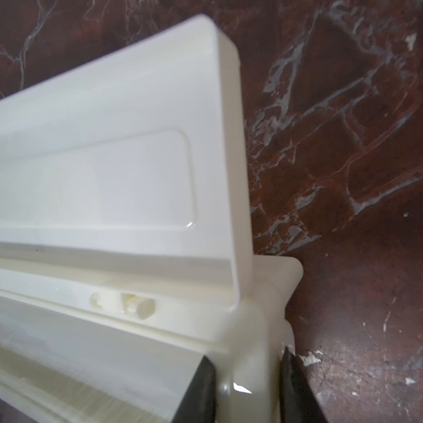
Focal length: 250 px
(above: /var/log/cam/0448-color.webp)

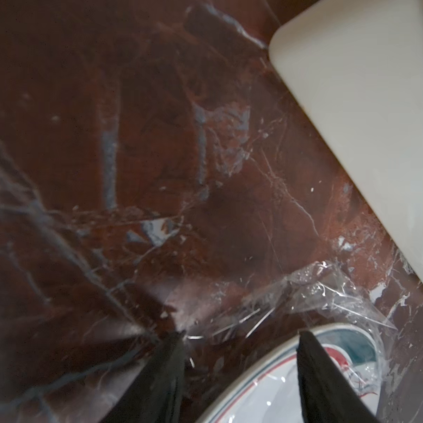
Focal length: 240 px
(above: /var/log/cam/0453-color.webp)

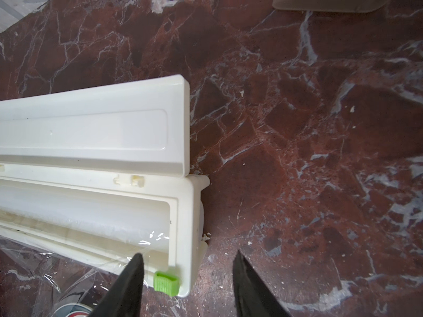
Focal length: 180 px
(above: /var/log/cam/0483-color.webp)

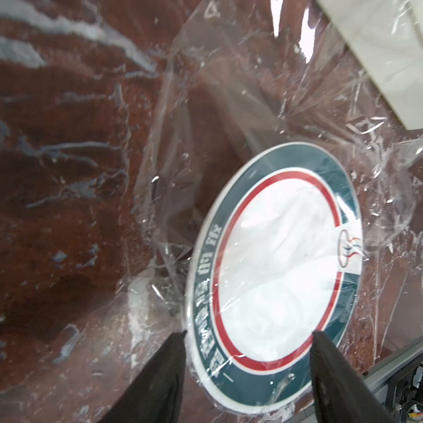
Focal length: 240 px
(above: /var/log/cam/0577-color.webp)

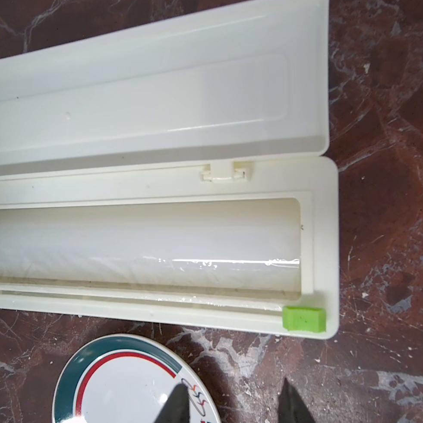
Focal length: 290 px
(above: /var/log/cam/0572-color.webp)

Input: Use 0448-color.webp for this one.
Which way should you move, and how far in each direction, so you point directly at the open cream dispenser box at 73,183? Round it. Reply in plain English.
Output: Approximately 7 cm to the left and 6 cm up.
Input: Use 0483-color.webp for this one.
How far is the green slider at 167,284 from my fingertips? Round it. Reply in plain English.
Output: Around 6 cm, I'd say.
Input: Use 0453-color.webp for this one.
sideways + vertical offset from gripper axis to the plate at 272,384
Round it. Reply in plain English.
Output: Translate 2 cm to the right and 4 cm down.
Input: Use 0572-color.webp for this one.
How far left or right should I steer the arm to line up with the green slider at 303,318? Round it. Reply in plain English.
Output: 4 cm to the right, roughly.
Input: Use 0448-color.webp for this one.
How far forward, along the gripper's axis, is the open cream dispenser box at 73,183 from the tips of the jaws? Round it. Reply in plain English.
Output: 3 cm from the fingertips.
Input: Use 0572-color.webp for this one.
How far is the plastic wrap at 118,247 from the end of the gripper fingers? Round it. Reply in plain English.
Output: I estimate 13 cm.
